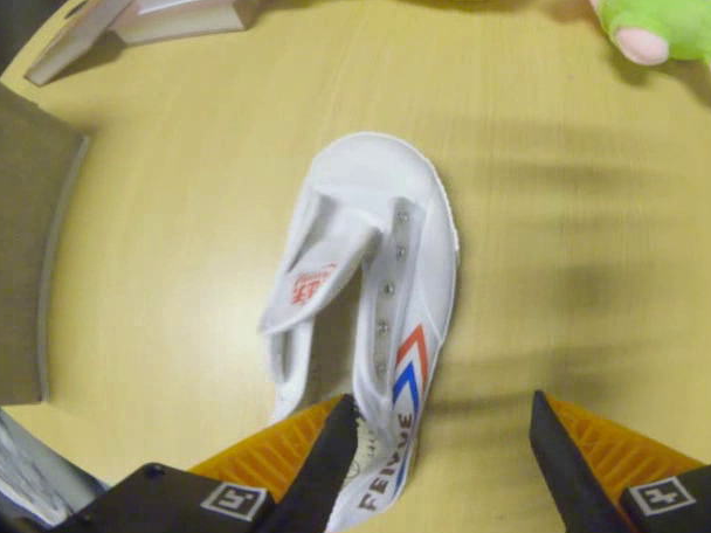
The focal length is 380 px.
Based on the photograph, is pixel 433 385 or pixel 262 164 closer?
pixel 433 385

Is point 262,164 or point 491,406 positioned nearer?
point 491,406

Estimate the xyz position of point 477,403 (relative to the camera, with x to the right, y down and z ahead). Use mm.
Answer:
(61, 84, 183)

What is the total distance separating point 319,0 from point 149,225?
26.3 cm

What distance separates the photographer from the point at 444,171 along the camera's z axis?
21.3 centimetres

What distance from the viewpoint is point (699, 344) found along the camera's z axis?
0.166m

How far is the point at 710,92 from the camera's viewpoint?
19.6 cm

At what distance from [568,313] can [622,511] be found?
147 mm

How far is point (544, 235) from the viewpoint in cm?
19.6

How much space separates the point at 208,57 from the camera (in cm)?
27.0

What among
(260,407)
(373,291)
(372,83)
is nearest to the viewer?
(373,291)

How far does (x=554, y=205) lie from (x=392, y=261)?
0.109 metres

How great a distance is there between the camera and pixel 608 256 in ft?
0.613

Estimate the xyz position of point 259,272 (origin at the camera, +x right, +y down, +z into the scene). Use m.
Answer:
(-0.056, 0.004, 0.218)

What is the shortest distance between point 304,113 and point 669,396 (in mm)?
318

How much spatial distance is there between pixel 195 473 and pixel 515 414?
0.535 ft

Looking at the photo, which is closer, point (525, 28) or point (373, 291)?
point (373, 291)

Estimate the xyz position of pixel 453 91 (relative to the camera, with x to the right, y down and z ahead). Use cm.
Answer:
(5.9, -13.5, 22.6)

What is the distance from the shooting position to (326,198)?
7.02 inches

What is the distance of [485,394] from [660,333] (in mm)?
117

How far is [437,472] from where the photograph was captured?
178 millimetres

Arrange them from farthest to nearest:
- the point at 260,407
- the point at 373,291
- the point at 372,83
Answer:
1. the point at 372,83
2. the point at 260,407
3. the point at 373,291

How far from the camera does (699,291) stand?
17.2 cm
